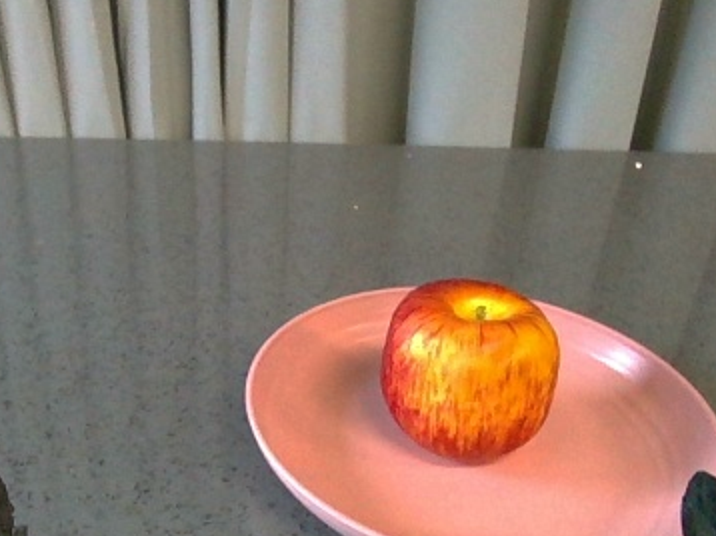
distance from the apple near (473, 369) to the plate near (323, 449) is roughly 3.0 inches
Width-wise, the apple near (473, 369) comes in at 2.6 inches.
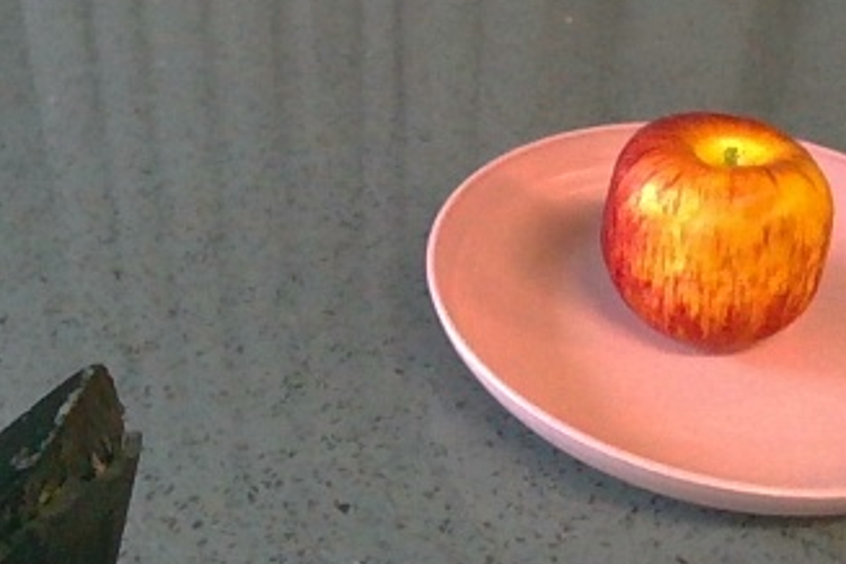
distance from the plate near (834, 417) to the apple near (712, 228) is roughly 2.8 inches
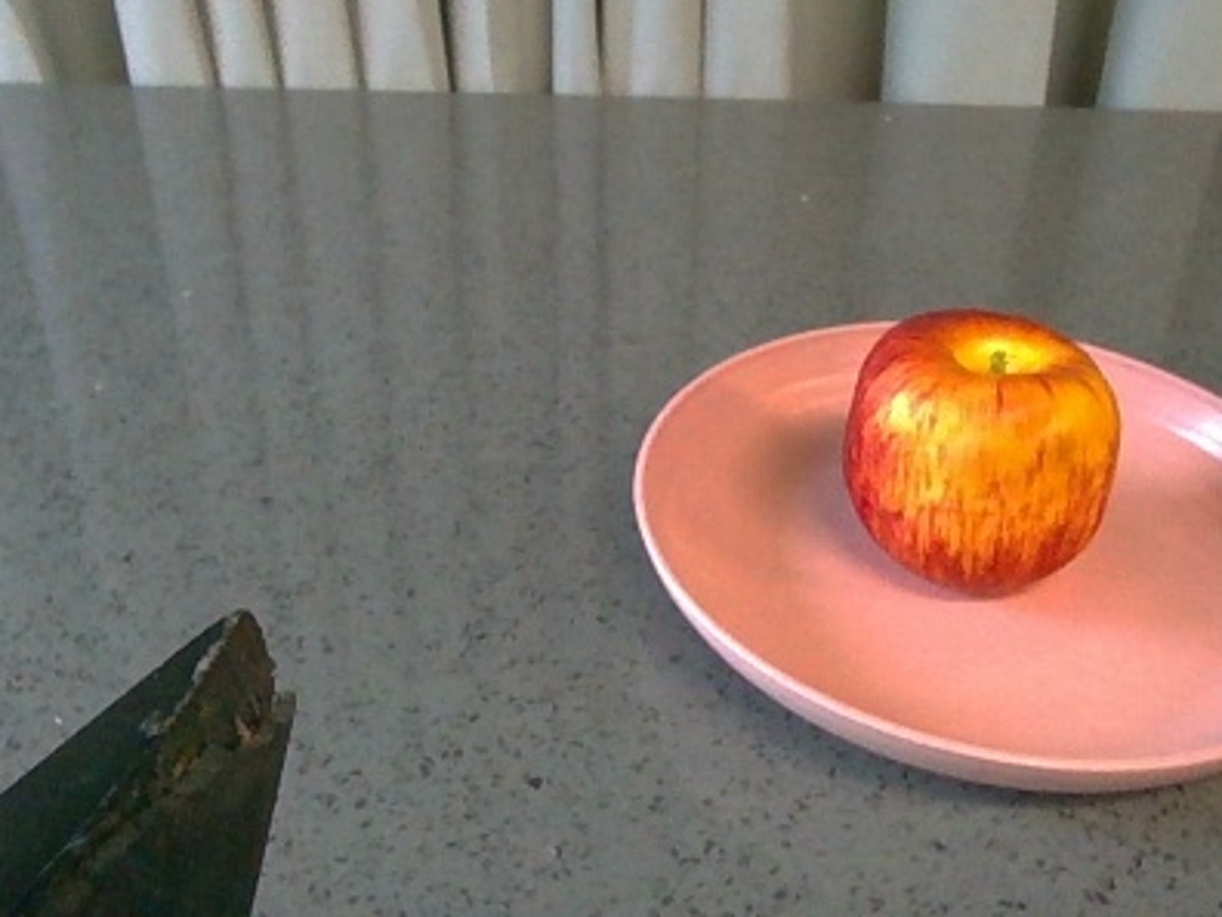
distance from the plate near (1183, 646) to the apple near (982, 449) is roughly 3.1 inches
